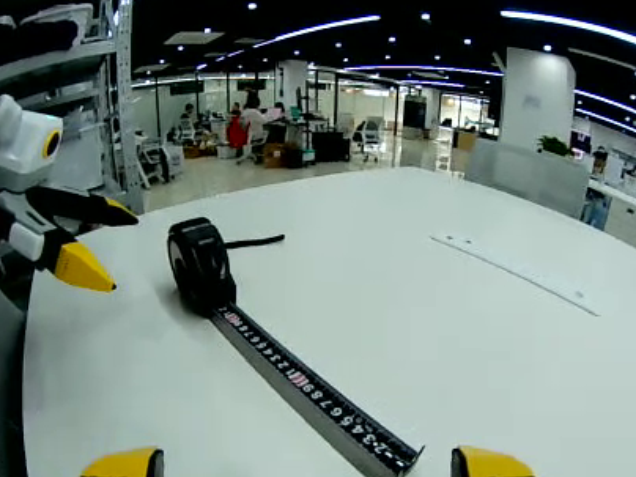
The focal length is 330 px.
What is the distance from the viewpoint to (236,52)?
561.7 centimetres

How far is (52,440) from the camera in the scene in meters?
0.15

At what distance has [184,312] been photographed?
1.037 feet

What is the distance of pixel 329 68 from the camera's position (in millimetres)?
5912

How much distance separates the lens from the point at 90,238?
515mm

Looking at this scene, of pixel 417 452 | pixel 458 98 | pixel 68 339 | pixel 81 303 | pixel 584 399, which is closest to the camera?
pixel 417 452

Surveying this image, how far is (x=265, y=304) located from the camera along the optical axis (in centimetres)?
33.4

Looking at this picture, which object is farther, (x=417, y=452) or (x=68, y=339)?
(x=68, y=339)

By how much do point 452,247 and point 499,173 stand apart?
0.73 meters

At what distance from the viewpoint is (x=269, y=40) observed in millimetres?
5231

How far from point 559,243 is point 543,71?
5361 millimetres

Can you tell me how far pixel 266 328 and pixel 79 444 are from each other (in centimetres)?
19.6

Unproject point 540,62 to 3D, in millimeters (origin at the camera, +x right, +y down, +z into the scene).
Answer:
(3507, -3036, 3945)

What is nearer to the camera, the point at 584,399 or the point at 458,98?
the point at 584,399

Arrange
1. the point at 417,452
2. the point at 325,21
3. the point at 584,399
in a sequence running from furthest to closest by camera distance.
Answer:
the point at 325,21 → the point at 584,399 → the point at 417,452

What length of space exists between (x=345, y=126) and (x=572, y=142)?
12.929 ft

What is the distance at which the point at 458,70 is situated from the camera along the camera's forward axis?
5.36 m

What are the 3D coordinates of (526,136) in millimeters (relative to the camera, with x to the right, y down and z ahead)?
(3232, -1754, 4360)

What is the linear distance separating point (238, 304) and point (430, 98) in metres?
6.34

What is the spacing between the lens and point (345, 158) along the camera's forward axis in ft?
17.70

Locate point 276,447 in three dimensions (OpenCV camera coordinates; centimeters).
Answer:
(-2.7, 13.2, 18.1)

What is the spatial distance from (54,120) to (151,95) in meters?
6.45

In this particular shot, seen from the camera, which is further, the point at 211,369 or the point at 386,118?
the point at 386,118
